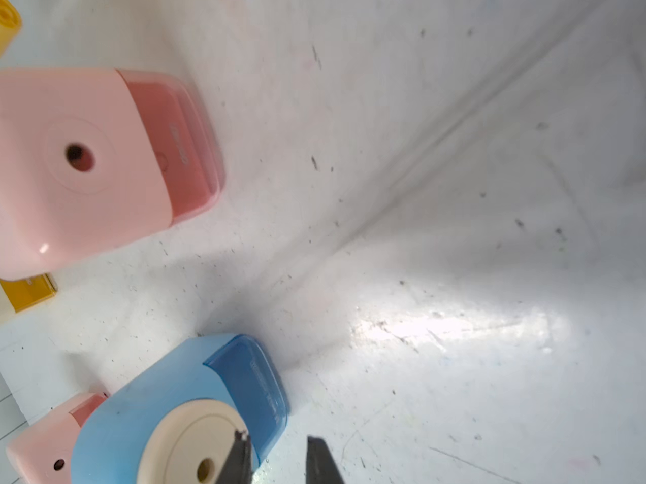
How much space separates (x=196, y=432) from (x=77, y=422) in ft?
0.778

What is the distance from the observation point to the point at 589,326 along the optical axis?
0.347 ft

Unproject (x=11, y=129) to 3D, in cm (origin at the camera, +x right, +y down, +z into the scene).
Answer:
(-8.5, -2.9, 8.5)

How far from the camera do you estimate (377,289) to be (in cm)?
13.2

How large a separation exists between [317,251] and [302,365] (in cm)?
5.8

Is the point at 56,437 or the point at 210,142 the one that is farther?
the point at 56,437

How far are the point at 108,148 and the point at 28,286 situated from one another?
9.88 inches

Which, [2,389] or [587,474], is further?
[2,389]

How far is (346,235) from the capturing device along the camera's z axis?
0.131 meters

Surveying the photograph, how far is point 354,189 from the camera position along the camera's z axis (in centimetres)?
12.3

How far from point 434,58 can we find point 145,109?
0.095 meters

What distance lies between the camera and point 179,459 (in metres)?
0.117

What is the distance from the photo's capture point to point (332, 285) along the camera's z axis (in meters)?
0.140

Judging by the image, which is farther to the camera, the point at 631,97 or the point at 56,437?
the point at 56,437

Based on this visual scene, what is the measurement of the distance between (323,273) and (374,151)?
0.160 feet

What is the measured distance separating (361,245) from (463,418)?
0.072 m

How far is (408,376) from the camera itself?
138 millimetres

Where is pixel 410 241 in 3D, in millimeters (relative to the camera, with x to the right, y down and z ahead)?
(29, 0, 121)

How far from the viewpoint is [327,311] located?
0.146 m

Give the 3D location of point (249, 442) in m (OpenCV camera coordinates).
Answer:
(-0.020, 0.051, 0.088)

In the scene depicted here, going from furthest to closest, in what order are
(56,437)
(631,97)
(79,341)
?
(79,341), (56,437), (631,97)

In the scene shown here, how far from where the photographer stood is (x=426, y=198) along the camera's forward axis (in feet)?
0.375

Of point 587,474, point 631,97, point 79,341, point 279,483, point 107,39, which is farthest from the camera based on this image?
point 79,341
